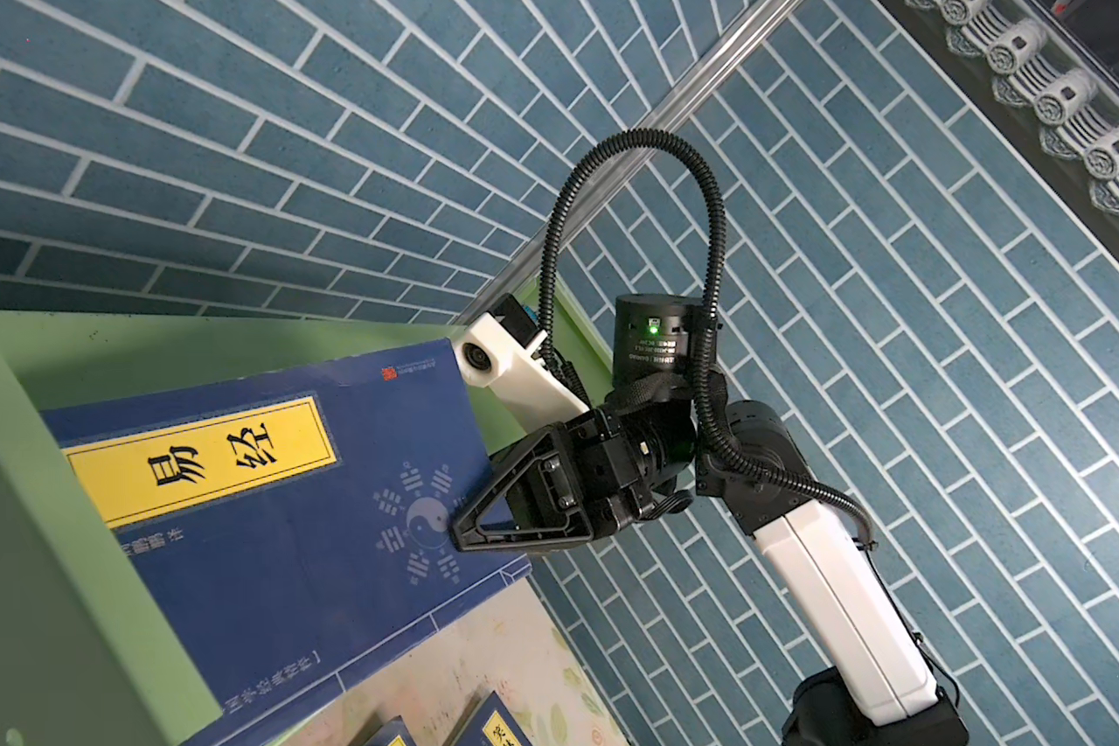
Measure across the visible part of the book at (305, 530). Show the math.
Physical size ≈ 13.4 cm
Edge pixels: (246, 378), (364, 678)
Size in the image = √((364 - 246)² + (678 - 378)²) = 322 px
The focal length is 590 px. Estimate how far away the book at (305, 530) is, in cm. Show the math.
Depth = focal length × physical size / size in the image = 590 × 13.4 / 322 = 24.6 cm
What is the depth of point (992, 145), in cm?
69.7
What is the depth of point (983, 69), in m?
0.697
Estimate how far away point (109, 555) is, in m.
0.135
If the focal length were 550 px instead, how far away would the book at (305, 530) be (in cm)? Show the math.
Depth = focal length × physical size / size in the image = 550 × 13.4 / 322 = 22.9 cm
